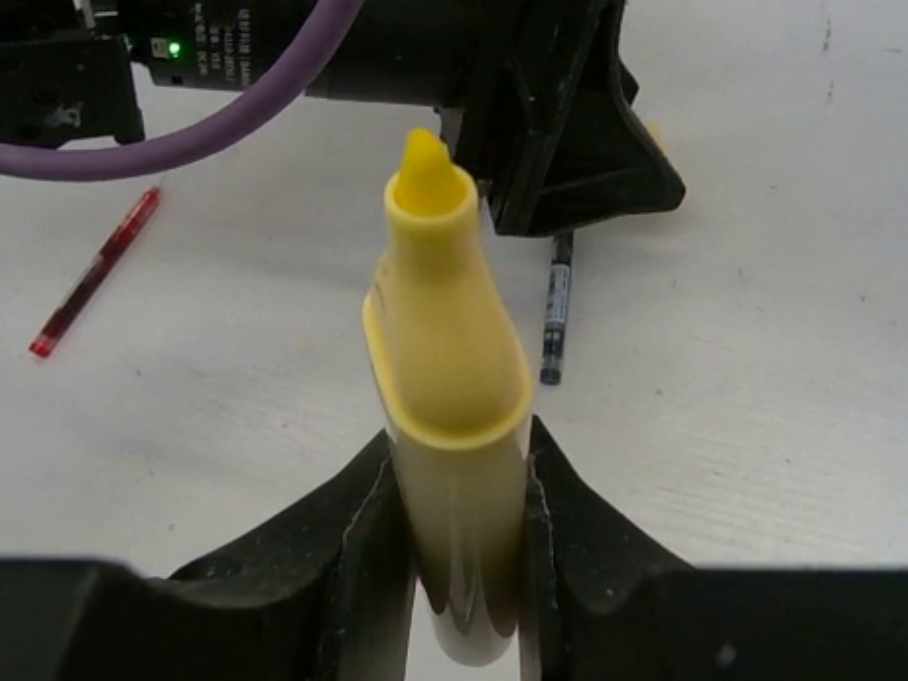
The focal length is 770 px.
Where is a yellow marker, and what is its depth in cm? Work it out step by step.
Position in the image: (448, 353)
Endpoints: (386, 411), (530, 379)
Size in the image = √((530 − 386)² + (411 − 379)²) = 148 px
Actual size ≈ 1.5 cm
Distance = focal length × actual size / size in the image = 770 × 1.5 / 148 = 7.8 cm
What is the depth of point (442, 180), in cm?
6.0
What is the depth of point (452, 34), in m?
0.26
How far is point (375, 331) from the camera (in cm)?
7.6
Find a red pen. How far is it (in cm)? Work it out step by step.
Position in the image: (140, 213)
Endpoints: (36, 356), (158, 189)
Size in the image = √((158 − 36)² + (356 − 189)²) = 207 px
Actual size ≈ 11.6 cm
Distance = focal length × actual size / size in the image = 770 × 11.6 / 207 = 43.1 cm
